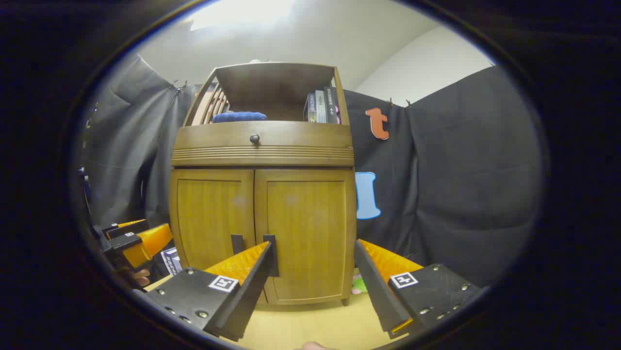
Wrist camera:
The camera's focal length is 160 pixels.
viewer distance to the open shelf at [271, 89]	0.714 m
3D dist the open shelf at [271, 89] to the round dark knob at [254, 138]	0.556 m
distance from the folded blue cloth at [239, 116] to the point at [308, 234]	0.449 m
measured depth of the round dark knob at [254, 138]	0.378 m
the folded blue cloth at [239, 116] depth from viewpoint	0.423 m
